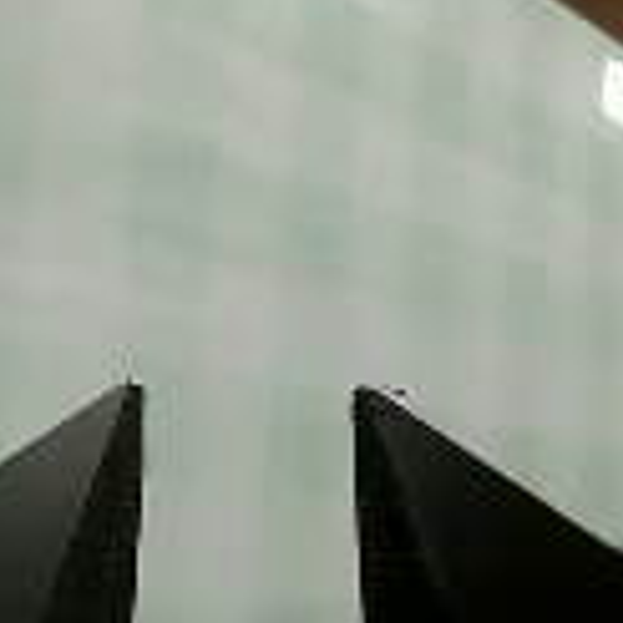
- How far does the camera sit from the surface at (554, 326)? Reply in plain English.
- Approximately 23.8 inches.
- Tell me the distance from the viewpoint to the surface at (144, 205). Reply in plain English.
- Close to 16.0 inches.
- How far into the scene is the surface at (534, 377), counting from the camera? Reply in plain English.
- Its depth is about 23.1 inches.
